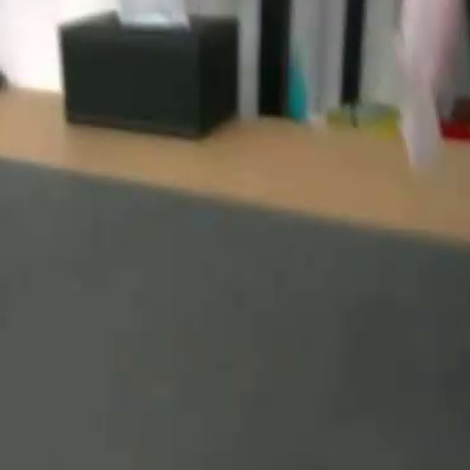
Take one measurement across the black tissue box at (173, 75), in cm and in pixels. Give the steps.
Real size ≈ 22.7 cm
Opposite edges: (62, 72), (237, 77)
Size in the image = √((237 - 62)² + (77 - 72)²) = 175 px
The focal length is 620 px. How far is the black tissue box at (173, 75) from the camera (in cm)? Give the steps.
Depth = focal length × real size / size in the image = 620 × 22.7 / 175 = 80.4 cm
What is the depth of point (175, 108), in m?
0.748
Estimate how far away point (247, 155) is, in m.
0.690
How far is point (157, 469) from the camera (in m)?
0.311
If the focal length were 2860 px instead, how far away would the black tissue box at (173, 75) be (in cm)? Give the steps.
Depth = focal length × real size / size in the image = 2860 × 22.7 / 175 = 371.0 cm
